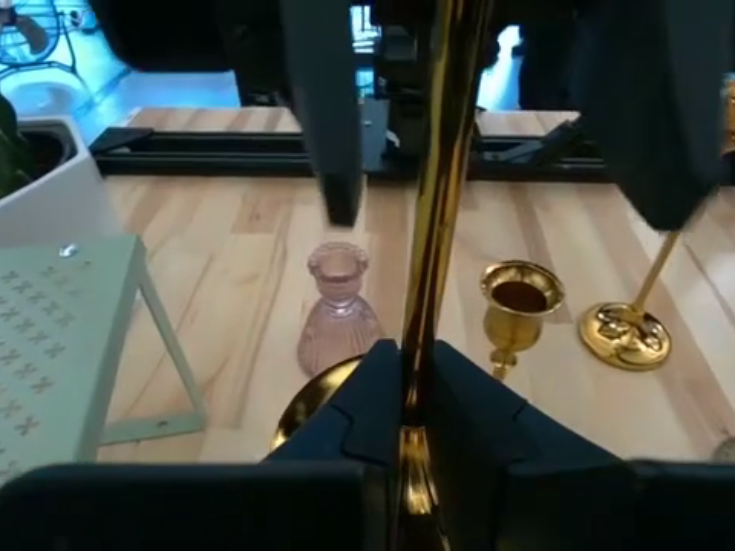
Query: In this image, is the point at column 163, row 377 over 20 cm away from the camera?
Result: yes
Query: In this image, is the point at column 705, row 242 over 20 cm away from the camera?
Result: yes
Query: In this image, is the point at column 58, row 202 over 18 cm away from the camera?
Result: yes
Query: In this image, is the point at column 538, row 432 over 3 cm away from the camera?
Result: yes
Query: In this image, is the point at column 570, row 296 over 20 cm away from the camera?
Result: yes
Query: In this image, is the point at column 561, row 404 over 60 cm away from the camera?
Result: no
